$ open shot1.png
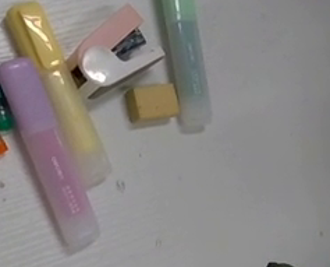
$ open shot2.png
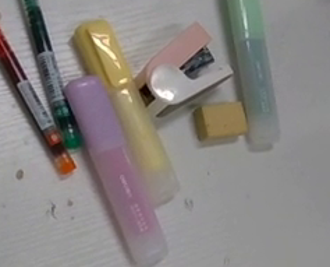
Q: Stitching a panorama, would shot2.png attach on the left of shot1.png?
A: Yes.
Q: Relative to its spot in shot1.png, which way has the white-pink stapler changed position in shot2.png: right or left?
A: Right.
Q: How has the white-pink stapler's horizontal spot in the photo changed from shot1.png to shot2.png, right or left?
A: Right.
